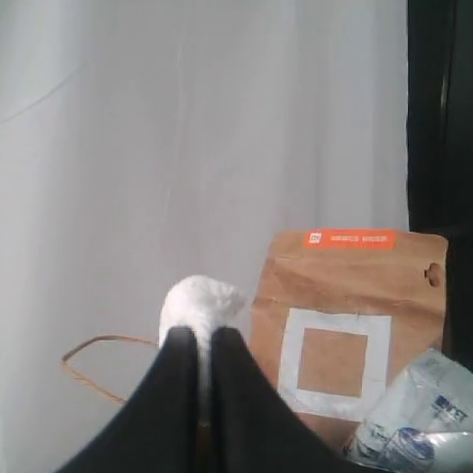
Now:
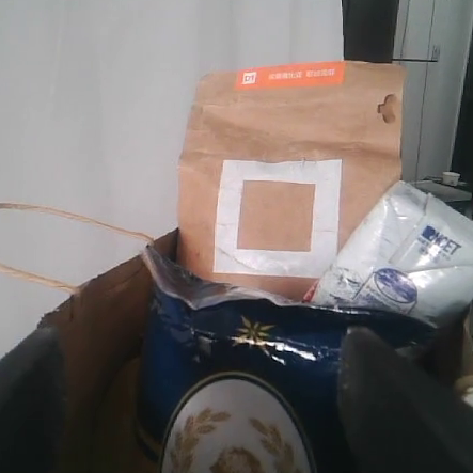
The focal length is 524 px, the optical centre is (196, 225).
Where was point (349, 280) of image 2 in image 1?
[379, 434]
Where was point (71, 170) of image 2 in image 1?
[168, 293]
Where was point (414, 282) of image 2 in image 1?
[431, 442]
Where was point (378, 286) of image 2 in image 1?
[401, 442]
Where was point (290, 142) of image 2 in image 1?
[347, 296]
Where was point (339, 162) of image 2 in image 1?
[388, 318]
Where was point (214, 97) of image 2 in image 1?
[284, 252]
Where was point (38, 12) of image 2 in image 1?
[152, 168]
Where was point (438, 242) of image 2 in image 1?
[448, 410]
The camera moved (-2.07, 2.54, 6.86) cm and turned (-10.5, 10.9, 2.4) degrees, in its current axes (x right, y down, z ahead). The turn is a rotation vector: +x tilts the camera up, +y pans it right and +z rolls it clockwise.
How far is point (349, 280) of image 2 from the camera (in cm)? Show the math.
Match in image 1: (379, 434)
Lens distortion: small
Corrected for the turn = (379, 434) rotated by (10.5, -10.9, -2.4) degrees = (272, 317)
Shift in x = 272 − 349 = -77 px
Pixels from centre = 272 − 196 = 76 px
Depth = (focal length × move right − pixels from centre × move ahead) ÷ shift = (524 × (-2.07) − 76 × 6.86) ÷ (-77) = (-1084.68 − 521.36) ÷ (-77) = -1606.04 ÷ (-77) = 20.9 cm
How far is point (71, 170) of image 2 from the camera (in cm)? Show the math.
Match in image 1: (168, 293)
Lens distortion: small
Corrected for the turn = (168, 293) rotated by (10.5, -10.9, -2.4) degrees = (67, 200)
Shift in y = 200 − 170 = 30 px
Pixels from centre = 200 − 225 = -25 px
Depth = (focal length × move down − pixels from centre × move ahead) ÷ shift = (524 × 2.54 − (-25) × 6.86) ÷ 30 = (1330.96 − (-171.5)) ÷ 30 = 1502.46 ÷ 30 = 50.1 cm
